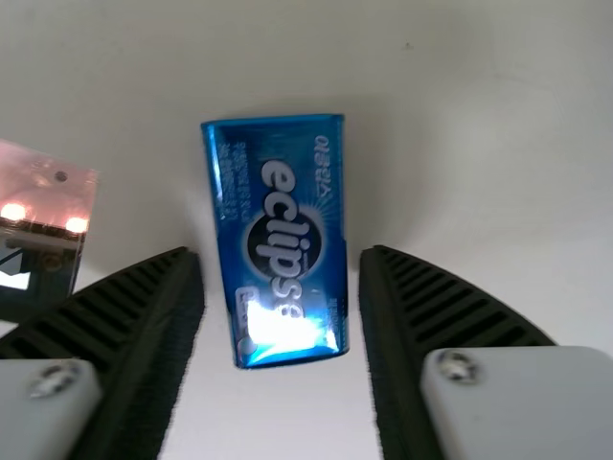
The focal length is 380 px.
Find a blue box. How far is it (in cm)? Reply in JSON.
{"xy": [275, 168], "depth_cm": 9.9}
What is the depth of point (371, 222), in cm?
12.6
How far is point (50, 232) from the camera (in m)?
0.111
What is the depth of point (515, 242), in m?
0.136
